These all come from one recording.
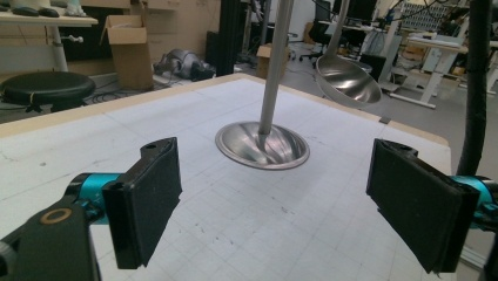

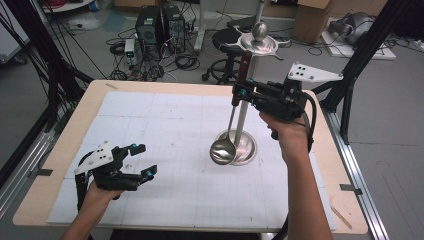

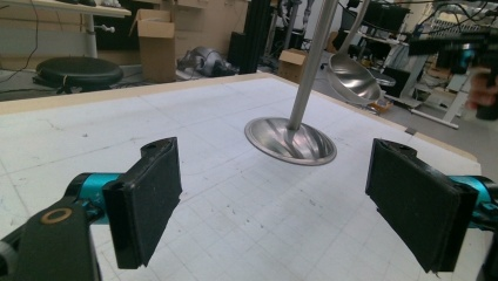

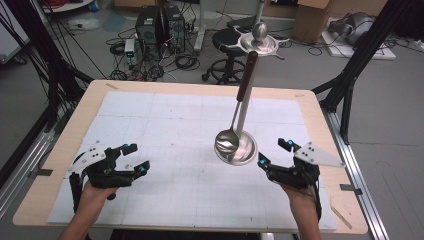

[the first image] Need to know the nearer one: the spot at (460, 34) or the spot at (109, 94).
The spot at (109, 94)
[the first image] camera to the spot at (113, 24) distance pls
About 2.15 meters
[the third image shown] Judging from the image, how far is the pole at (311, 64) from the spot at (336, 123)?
About 0.20 meters
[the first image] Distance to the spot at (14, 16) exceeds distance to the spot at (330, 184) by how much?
About 0.78 meters
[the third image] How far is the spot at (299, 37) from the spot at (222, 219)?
About 3.91 meters
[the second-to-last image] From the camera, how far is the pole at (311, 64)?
About 0.35 meters
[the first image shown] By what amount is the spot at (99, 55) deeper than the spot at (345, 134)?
About 1.73 meters
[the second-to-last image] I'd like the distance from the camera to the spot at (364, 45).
About 3.64 meters
